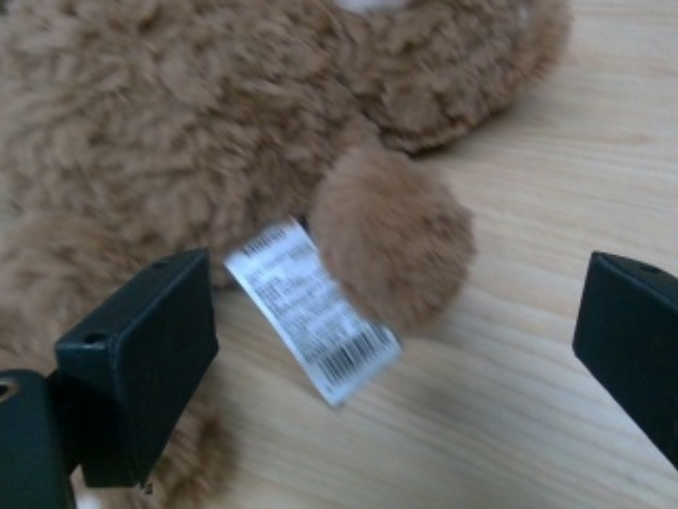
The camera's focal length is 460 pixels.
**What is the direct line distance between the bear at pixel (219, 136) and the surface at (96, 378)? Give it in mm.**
127

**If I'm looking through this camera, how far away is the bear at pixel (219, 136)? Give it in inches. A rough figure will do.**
7

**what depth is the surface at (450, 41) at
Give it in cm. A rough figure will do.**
20

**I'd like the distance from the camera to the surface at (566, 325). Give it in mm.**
181

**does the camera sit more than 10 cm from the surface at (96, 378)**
no

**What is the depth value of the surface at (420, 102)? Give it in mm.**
211

